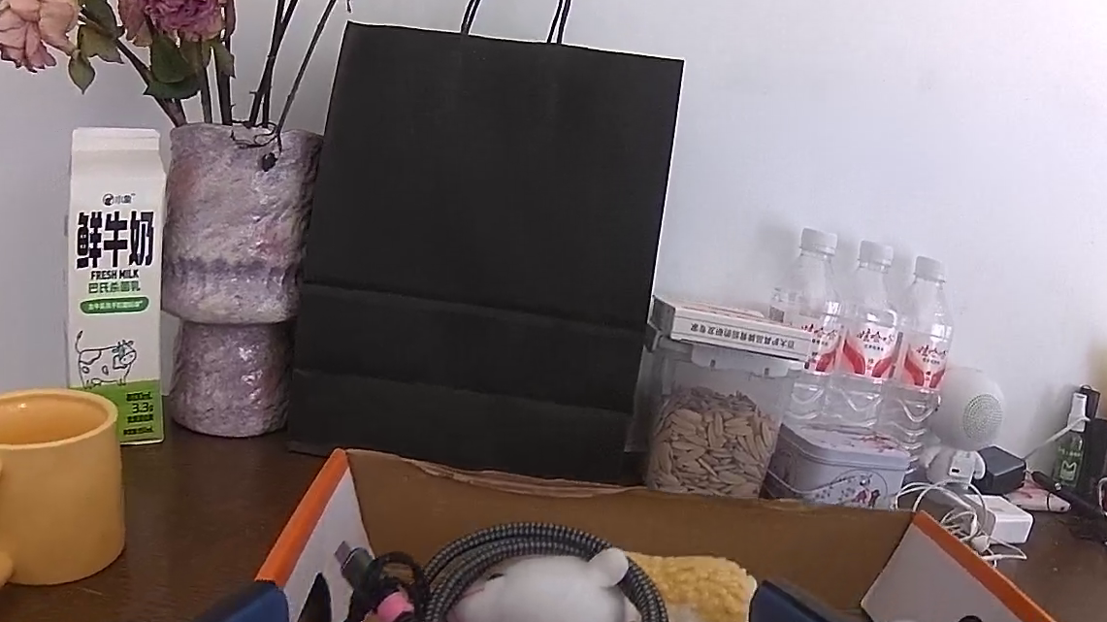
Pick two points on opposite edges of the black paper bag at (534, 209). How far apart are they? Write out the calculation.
Real size ≈ 24.8 cm
Opposite edges: (318, 178), (659, 228)
Size in the image = √((659 - 318)² + (228 - 178)²) = 345 px
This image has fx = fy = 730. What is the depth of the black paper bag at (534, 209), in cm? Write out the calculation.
Depth = focal length × real size / size in the image = 730 × 24.8 / 345 = 52.5 cm
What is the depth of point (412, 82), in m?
0.48
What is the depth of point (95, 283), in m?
0.44
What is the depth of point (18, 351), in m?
0.62
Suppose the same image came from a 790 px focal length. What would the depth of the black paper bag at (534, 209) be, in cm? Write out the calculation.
Depth = focal length × real size / size in the image = 790 × 24.8 / 345 = 56.8 cm
